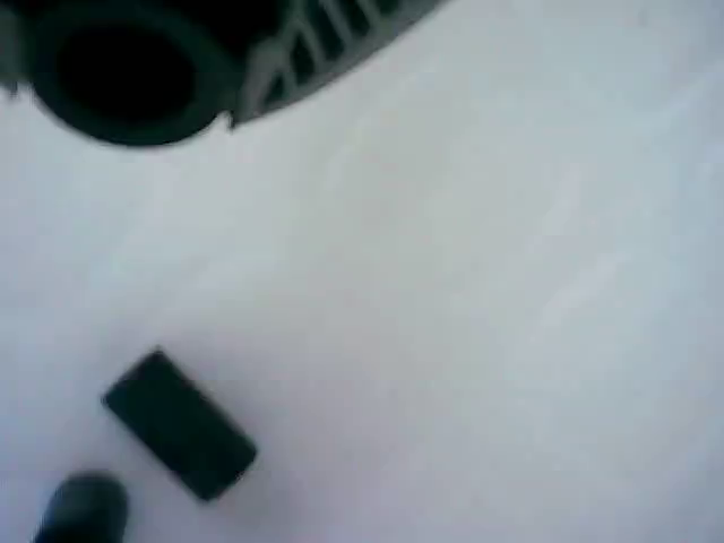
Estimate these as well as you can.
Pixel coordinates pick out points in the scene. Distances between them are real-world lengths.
Pixel (x=406, y=320) lies at a distance from pixel (x=244, y=496) of about 123 mm.
The black sleeve at (x=181, y=425) sits 264 mm from the camera.
The distance separating pixel (x=670, y=422) and the black sleeve at (x=181, y=425) is roughly 259 mm.
The distance from the camera to pixel (x=244, y=344) comes out to 273 mm.
Pixel (x=670, y=422) lies at roughly 276 mm from the camera.
